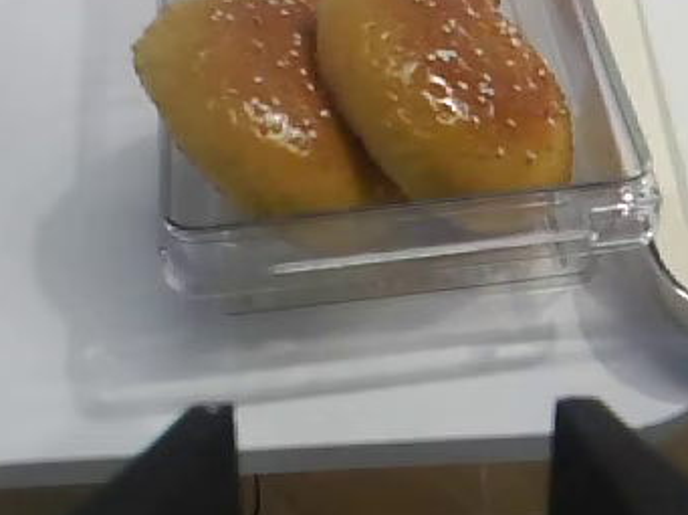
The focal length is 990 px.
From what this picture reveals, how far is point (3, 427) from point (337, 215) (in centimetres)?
11.7

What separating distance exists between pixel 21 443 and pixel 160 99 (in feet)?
0.345

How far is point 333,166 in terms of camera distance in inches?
10.51

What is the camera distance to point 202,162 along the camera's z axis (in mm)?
266

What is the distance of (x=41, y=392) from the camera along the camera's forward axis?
0.294 m

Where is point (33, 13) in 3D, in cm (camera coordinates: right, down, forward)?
(-11.8, -9.3, 38.5)

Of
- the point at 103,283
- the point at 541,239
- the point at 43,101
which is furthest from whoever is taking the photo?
the point at 43,101

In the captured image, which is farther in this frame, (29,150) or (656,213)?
(29,150)

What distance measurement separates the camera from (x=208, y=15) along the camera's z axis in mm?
272

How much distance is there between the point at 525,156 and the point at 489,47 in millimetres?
32

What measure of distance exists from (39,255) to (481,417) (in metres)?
0.150

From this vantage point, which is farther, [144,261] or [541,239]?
[144,261]

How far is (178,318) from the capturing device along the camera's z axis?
30.5 cm

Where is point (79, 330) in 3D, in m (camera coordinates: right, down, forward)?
(-0.080, 0.022, 0.304)

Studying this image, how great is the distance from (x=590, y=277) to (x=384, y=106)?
3.66 inches

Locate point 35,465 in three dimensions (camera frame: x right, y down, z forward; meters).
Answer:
(-0.087, 0.059, 0.282)

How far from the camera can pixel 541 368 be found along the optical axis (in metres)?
0.289

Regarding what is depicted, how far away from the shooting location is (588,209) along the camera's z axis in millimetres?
262

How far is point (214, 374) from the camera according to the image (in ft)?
0.963

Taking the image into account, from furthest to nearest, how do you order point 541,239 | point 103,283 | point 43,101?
point 43,101 → point 103,283 → point 541,239

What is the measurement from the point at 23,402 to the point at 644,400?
0.592 feet

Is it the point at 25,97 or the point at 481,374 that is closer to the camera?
the point at 481,374

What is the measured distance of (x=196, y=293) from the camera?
10.67 inches
